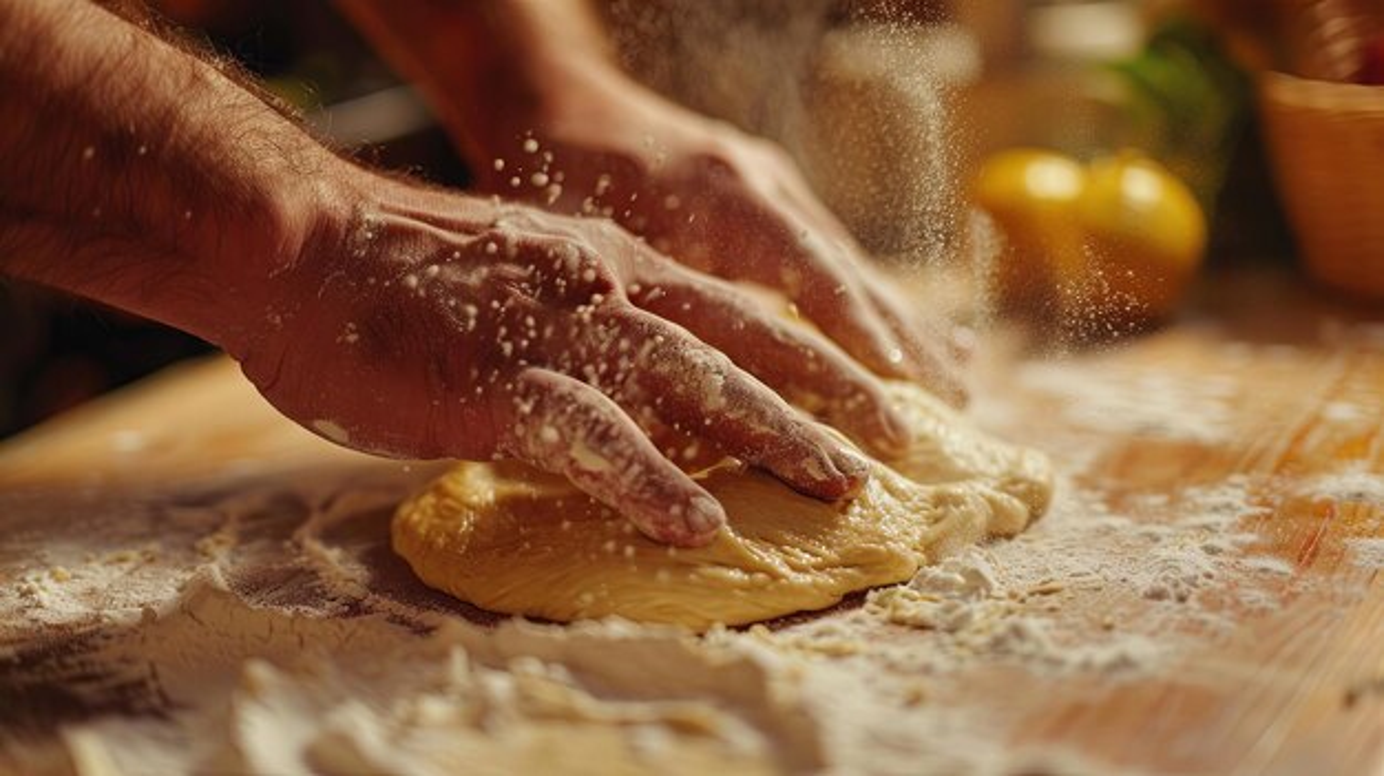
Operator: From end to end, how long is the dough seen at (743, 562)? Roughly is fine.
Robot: around 18 centimetres
